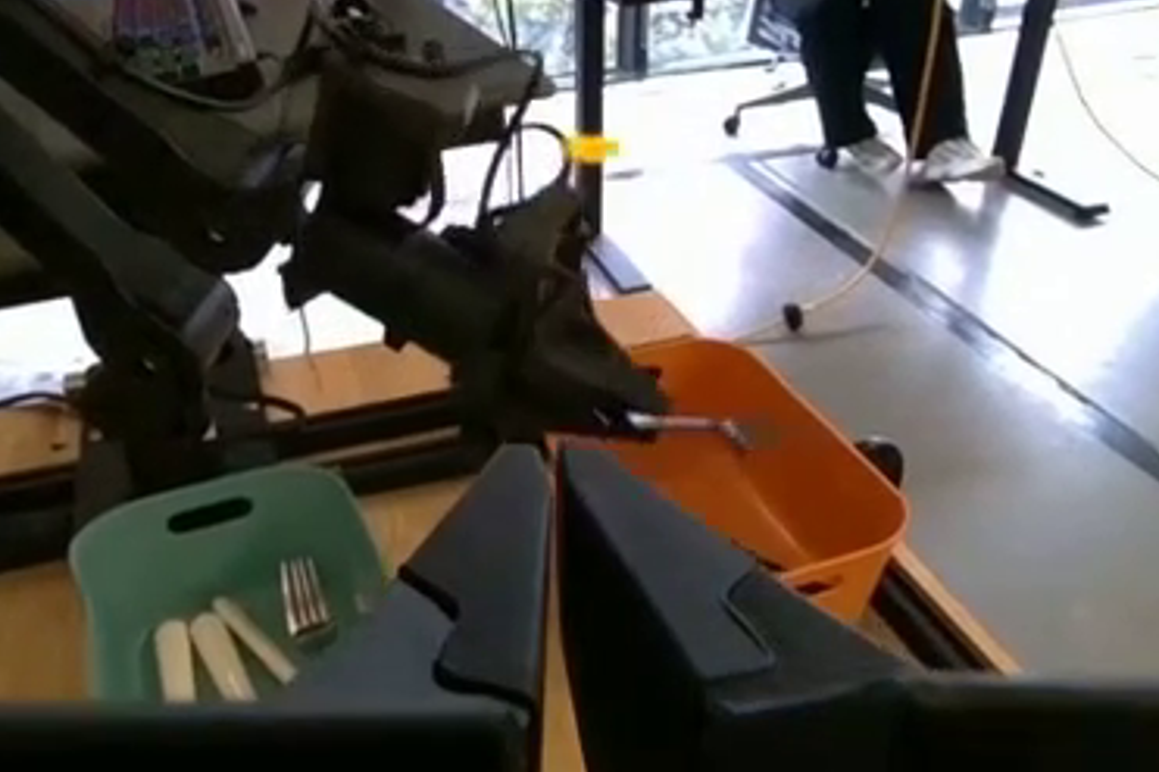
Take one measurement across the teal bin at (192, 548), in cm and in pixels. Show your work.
Actual size ≈ 15.1 cm
Edge pixels: (85, 614), (373, 544)
Size in the image = √((373 − 85)² + (614 − 544)²) = 296 px
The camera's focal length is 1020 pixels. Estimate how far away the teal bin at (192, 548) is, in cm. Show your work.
Distance = focal length × actual size ÷ size in the image = 1020 × 15.1 ÷ 296 = 52.0 cm
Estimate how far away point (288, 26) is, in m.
1.073
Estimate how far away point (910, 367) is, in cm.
224.4
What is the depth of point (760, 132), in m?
3.470
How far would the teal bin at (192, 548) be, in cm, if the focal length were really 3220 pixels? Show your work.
Distance = focal length × actual size ÷ size in the image = 3220 × 15.1 ÷ 296 = 164.3 cm
